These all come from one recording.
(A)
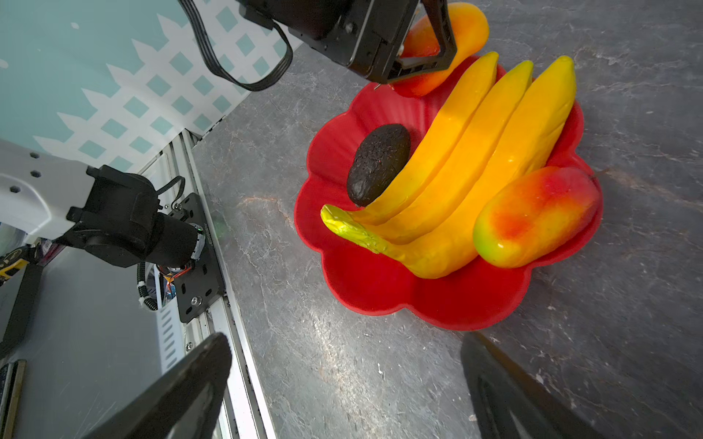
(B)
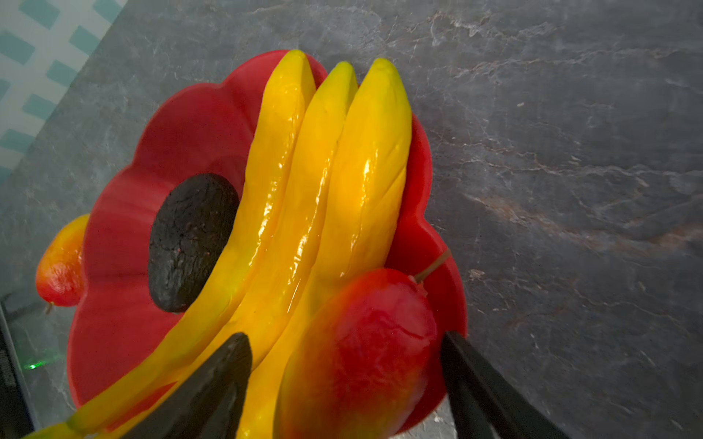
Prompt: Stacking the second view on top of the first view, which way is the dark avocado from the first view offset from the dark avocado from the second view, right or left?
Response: Right.

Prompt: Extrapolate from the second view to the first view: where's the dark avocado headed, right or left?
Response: Right.

